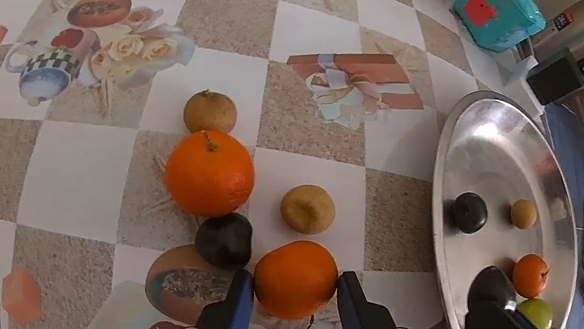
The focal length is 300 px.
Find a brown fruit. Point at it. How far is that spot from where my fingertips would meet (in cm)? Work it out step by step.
Where the fingertips would meet: pixel (291, 277), depth ~ 13.1 cm
Brown fruit: pixel (307, 210), depth ~ 13.9 cm
Forward = object depth - fingertip depth = 13.9 - 13.1 = 0.8 cm
Right of the fingertips ~ 0.7 cm
Down from the fingertips ~ -3.0 cm
Distance = sqrt(forward**2 + right**2 + down**2) = sqrt(0.8**2 + 0.7**2 + (-3.0)**2) = 3.2 cm
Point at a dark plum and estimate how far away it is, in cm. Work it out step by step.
Pixel: (224, 239)
Edges: (194, 240), (251, 242)
Apparent size = sqrt((251 - 194)**2 + (242 - 240)**2) = 57 px
Physical size ~ 2.6 cm
Distance from the camera = focal length * physical size / apparent size = 300 * 2.6 / 57 = 13.7 cm
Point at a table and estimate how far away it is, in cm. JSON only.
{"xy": [69, 168], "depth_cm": 12.7}
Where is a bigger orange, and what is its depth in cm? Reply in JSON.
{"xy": [209, 172], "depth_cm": 11.7}
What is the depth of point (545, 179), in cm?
22.5
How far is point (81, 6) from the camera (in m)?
0.143
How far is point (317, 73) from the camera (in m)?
0.182
